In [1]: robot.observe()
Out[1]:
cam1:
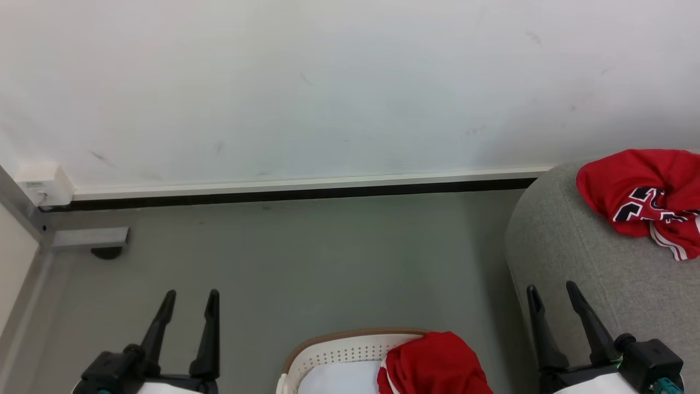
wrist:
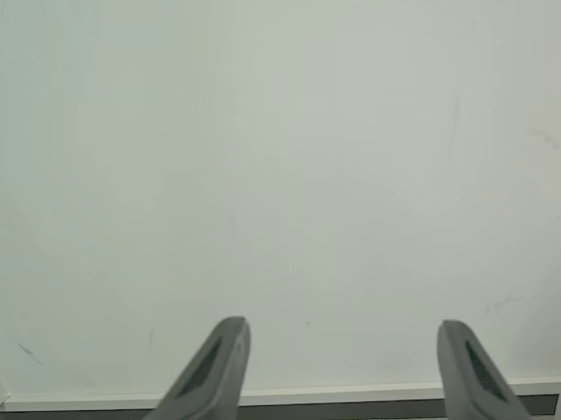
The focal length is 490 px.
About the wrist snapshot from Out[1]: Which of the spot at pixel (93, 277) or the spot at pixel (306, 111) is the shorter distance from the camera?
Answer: the spot at pixel (306, 111)
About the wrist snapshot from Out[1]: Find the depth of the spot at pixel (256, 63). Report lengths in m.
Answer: about 0.630 metres
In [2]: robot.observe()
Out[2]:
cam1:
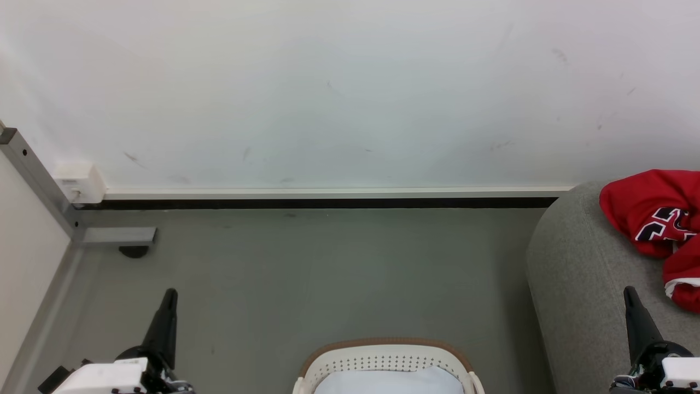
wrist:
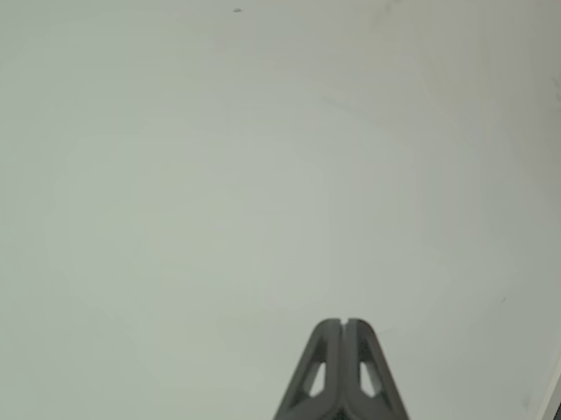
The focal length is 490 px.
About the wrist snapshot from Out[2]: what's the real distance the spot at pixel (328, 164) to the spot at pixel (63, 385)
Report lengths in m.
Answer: about 0.538 metres
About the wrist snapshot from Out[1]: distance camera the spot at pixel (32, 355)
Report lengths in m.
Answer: about 0.906 metres
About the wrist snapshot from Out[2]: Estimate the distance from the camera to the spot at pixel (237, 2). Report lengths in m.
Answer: about 0.569 metres
